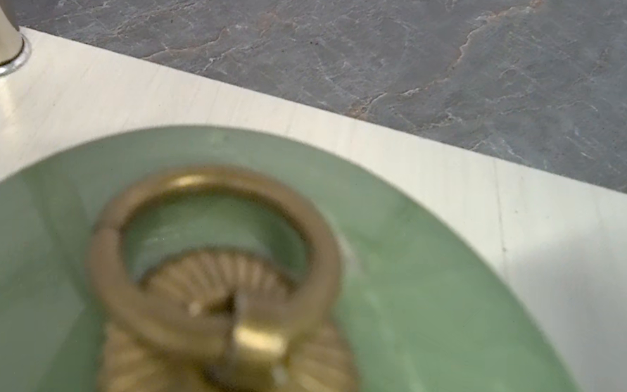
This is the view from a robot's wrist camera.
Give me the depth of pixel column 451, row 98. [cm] 33.3 centimetres or so.
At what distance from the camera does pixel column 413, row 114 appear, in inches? 12.4 inches, roughly.
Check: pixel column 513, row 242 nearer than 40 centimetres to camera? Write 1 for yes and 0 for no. 1
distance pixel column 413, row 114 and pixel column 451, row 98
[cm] Somewhere around 3.2 centimetres.
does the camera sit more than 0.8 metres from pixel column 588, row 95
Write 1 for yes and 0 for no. 0
